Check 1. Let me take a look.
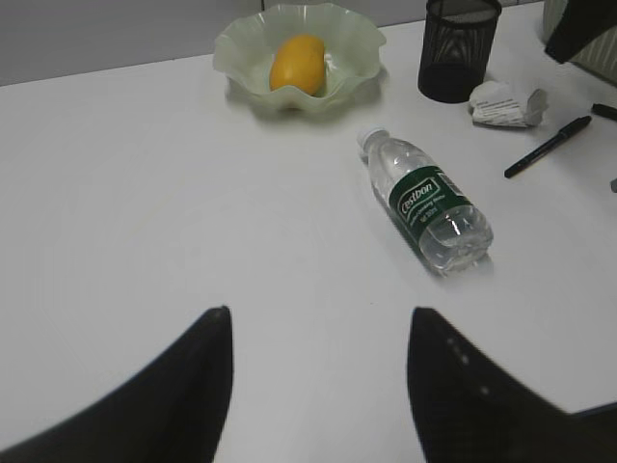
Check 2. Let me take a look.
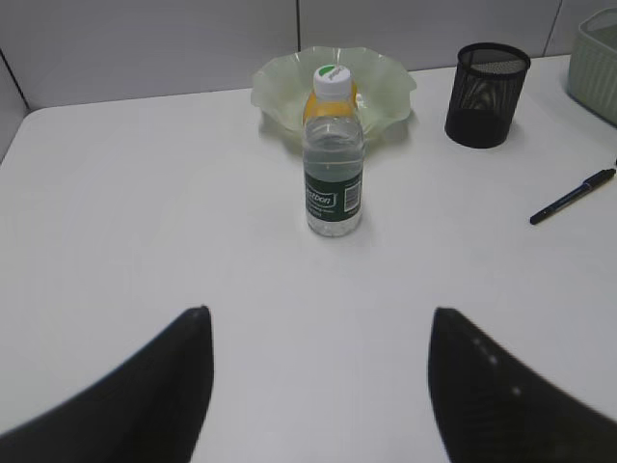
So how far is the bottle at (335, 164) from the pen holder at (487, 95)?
about 24.3 cm
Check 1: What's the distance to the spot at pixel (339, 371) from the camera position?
about 36.3 cm
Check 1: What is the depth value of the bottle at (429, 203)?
about 40.4 cm
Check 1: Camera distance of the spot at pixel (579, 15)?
about 37.5 cm
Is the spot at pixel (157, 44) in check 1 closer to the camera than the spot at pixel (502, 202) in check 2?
no
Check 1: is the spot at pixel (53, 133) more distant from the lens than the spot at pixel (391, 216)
yes
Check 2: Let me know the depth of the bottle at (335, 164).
about 42.9 cm
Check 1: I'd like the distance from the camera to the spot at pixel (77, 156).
about 54.8 cm
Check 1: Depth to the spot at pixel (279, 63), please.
about 57.5 cm
